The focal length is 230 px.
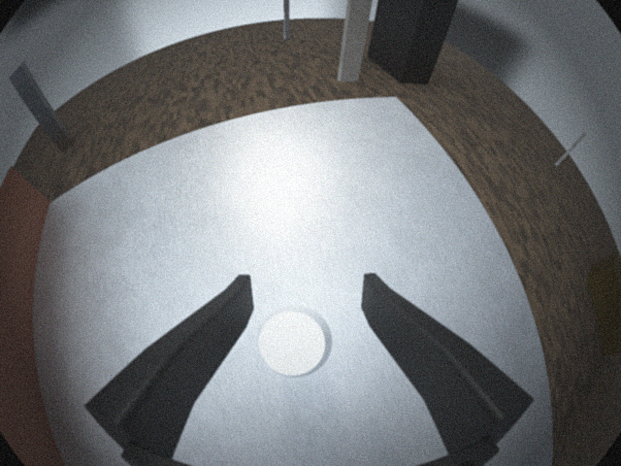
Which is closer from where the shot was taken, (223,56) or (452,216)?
(452,216)

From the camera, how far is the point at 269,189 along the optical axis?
294mm

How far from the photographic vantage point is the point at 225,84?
1.572m

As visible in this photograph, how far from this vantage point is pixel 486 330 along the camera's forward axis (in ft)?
0.713

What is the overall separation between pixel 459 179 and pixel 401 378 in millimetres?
315

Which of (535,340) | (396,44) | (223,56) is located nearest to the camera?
(535,340)

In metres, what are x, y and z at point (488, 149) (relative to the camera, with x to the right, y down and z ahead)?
(1.445, -0.673, 1.382)

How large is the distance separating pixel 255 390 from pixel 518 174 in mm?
2203

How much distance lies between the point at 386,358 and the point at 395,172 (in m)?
0.252

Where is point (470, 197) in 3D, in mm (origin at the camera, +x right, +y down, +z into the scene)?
(259, -57, 307)

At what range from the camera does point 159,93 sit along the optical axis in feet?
5.193

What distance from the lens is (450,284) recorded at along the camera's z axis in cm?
24.5

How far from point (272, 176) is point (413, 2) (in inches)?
81.63

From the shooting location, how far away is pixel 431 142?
0.357 m

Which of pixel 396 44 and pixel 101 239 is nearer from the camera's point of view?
pixel 101 239

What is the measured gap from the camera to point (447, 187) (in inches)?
12.26

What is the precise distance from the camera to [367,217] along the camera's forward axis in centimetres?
28.1
